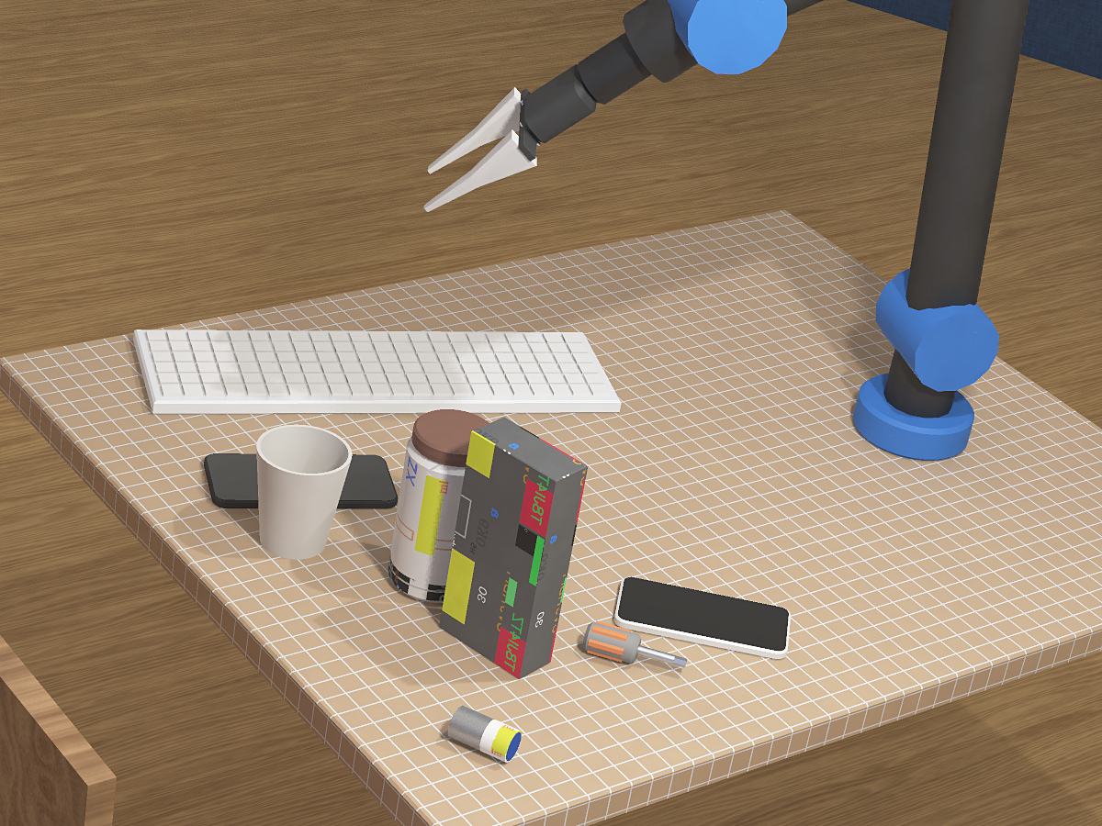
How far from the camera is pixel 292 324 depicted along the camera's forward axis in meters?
2.57

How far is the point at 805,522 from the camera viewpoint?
2404 mm

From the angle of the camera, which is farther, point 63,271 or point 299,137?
point 299,137

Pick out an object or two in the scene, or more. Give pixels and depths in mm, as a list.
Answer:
- cup [299, 487]: 2182 mm
- battery [484, 733]: 2030 mm

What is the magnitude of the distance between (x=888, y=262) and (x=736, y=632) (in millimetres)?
2180

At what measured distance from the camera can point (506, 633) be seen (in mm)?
2126

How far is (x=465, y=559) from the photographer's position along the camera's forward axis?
83.94 inches

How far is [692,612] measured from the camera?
88.09 inches

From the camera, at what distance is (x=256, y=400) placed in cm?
241.0

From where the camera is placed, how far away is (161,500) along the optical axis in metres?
2.27

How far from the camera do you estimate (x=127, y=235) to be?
13.139 feet

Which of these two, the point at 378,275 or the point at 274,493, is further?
the point at 378,275

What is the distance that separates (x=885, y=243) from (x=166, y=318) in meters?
1.23

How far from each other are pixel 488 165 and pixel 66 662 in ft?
3.67

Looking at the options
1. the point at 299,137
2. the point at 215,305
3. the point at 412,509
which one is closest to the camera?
the point at 412,509

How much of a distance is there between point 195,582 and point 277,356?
1.119 feet

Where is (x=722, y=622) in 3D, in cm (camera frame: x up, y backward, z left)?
(-17.3, -223.1, -14.1)

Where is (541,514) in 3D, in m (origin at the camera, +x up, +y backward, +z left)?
(-0.077, -2.060, 0.007)
